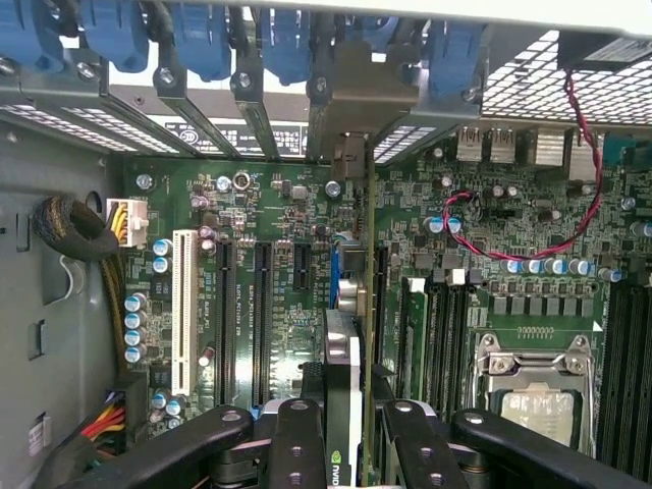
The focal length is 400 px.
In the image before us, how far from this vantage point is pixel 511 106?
6.59 inches

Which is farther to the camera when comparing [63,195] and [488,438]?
[63,195]

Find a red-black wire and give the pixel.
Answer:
[596, 201]

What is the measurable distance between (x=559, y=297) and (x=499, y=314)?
3.6 centimetres

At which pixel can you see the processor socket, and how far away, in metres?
(535,382), 0.228 metres

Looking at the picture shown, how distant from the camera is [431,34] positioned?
99 millimetres

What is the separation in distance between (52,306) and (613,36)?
20.3 centimetres

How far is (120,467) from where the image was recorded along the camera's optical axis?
0.08 metres

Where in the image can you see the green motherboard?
[276,204]

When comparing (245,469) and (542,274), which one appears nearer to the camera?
(245,469)

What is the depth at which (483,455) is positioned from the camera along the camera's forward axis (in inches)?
3.58

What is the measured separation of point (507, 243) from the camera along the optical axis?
22.6 cm

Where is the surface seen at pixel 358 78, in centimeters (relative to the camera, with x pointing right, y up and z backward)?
(0.9, 4.6, -10.7)

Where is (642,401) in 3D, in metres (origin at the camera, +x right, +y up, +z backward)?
(0.189, -0.091, -0.236)

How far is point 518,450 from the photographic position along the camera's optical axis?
0.09 meters

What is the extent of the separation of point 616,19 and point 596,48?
1.5 cm

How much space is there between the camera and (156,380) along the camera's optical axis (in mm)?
216

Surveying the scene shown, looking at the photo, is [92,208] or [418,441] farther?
[92,208]

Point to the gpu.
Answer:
(343, 357)

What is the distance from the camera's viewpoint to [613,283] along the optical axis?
231 millimetres

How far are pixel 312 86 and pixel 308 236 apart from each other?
0.12 metres
